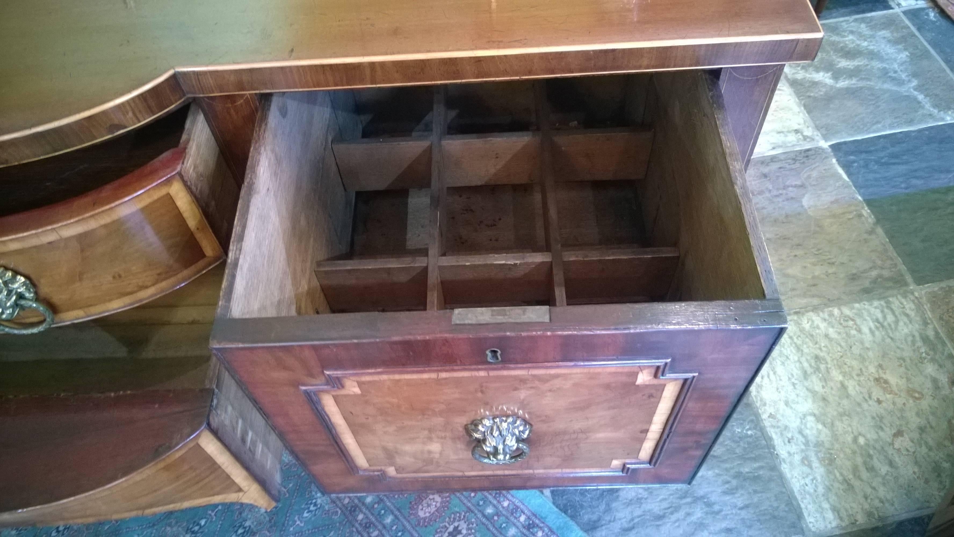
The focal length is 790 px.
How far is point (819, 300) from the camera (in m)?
1.048
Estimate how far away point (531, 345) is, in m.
0.568
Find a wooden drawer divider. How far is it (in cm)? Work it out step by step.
Position in the image: (495, 267)
Opposite edges: (315, 267), (672, 247)
Span in pixels = √((672 − 315)² + (267 − 247)²) = 358 px
Physical span ≈ 36.6 cm
Depth = focal length × physical span / span in pixels = 790 × 36.6 / 358 = 80.8 cm
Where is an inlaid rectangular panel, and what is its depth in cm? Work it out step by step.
Position in the image: (532, 395)
Opposite edges: (326, 421), (672, 412)
Span in pixels = √((672 − 326)² + (421 − 412)²) = 346 px
Physical span ≈ 28.8 cm
Depth = focal length × physical span / span in pixels = 790 × 28.8 / 346 = 65.8 cm
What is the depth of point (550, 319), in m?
0.558
